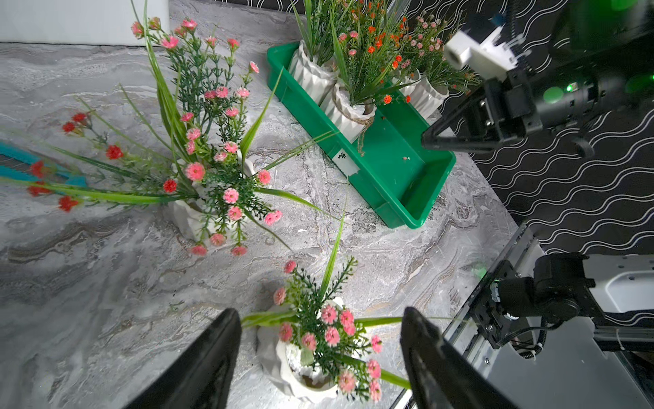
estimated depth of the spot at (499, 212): 0.61 m
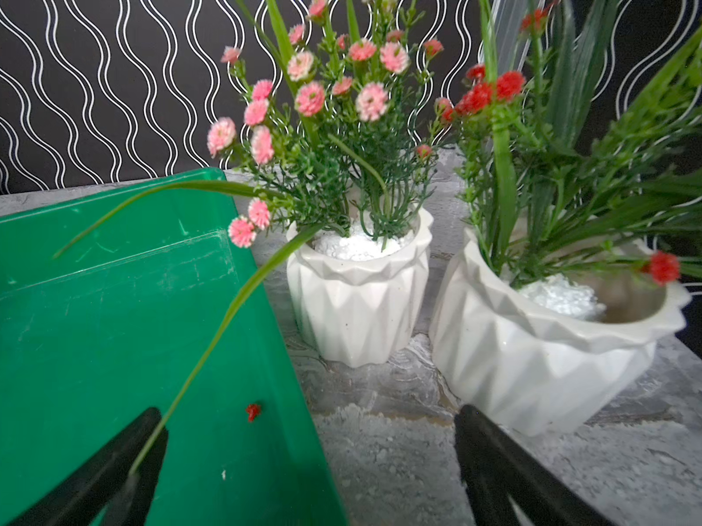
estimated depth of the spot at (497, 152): 0.12 m
